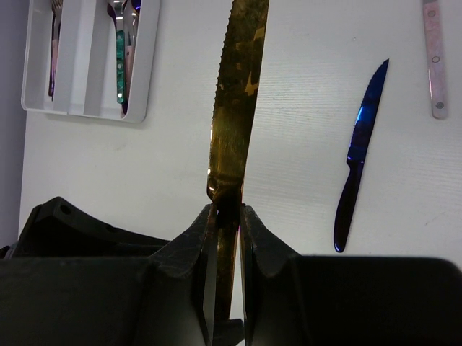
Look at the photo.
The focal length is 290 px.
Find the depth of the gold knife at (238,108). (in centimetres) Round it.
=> That's 12cm.
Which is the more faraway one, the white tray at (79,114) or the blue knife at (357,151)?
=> I'd go with the white tray.
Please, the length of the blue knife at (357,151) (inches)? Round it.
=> I'd guess 8in.
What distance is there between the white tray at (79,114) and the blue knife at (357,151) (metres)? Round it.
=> Approximately 0.41m.
